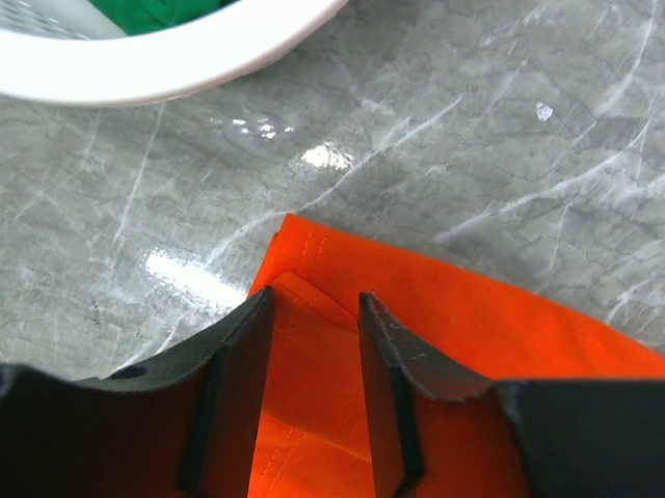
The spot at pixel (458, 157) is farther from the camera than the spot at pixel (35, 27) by 55 millimetres.
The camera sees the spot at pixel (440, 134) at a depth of 162 millimetres.
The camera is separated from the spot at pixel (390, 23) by 156 millimetres.
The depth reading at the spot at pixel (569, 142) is 163 millimetres.
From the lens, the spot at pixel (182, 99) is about 160 millimetres away.
